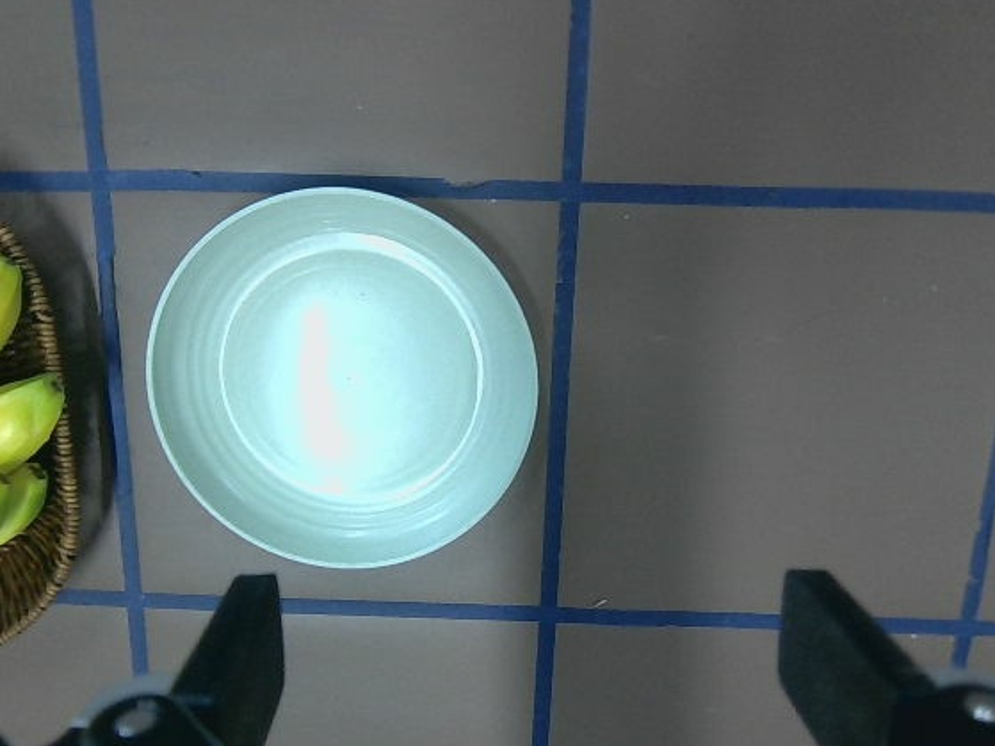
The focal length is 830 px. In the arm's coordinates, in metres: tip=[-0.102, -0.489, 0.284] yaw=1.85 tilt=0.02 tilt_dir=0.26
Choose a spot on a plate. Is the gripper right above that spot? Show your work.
Plate: pixel (342, 374)
Where the gripper would land: (504, 344)
Offset right in the image ≈ -0.085 m
Offset up in the image ≈ -0.016 m
Image right, in the arm's axes = (cos(yaw), sin(yaw)) = (cos(1.85), sin(1.85)) = (-0.276, 0.961)
Image up, in the arm's axes = (-sin(yaw), cos(yaw)) = (-0.961, -0.276)
Move = offset right · image right + offset up · image up = -0.085 · (-0.276, 0.961) + (-0.016) · (-0.961, -0.276) = (0.039, -0.077) m
New position = tip + move = (-0.102, -0.489) + (0.039, -0.077) = (-0.063, -0.566) m
Length of the move = √(0.039² + (-0.077)²) = 0.086 m
Lined up (within 0.02 m)? 0.086 ≥ 0.02, so no
